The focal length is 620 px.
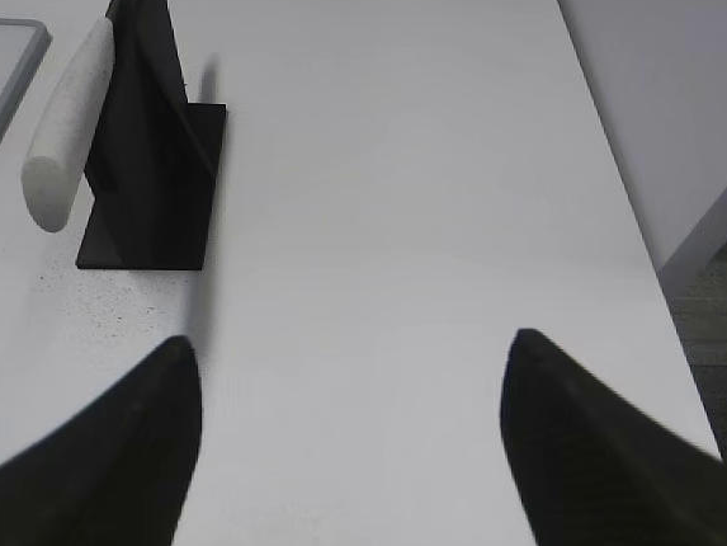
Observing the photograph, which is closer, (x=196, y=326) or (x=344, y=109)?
(x=196, y=326)

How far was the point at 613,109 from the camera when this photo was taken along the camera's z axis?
1.626ft

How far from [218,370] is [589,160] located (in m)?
0.316

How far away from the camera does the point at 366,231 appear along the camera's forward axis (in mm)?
427

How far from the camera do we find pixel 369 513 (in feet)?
1.064

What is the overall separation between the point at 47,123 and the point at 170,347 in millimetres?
196

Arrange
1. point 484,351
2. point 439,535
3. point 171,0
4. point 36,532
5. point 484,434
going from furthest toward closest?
point 171,0 > point 484,351 > point 484,434 > point 439,535 > point 36,532

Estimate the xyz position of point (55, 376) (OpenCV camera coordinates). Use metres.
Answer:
(-0.174, 0.058, 0.355)

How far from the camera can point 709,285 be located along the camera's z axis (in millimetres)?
1274

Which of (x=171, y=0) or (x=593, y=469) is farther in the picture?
(x=171, y=0)

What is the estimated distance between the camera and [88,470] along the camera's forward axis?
0.076m

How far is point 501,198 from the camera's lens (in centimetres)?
45.1

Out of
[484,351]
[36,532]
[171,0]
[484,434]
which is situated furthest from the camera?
[171,0]

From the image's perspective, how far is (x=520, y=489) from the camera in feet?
0.375

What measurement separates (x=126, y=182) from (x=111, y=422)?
278mm

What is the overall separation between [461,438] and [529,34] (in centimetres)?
38.8

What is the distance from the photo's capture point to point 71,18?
1.768 ft

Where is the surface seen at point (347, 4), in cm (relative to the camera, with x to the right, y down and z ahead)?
(-1.5, -25.0, 57.4)

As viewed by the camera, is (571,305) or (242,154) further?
(242,154)

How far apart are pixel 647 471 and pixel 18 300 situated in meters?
0.392

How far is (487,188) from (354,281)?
0.425 feet

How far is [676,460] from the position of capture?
0.253ft

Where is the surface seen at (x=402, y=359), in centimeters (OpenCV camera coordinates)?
(2.4, 5.2, 37.4)
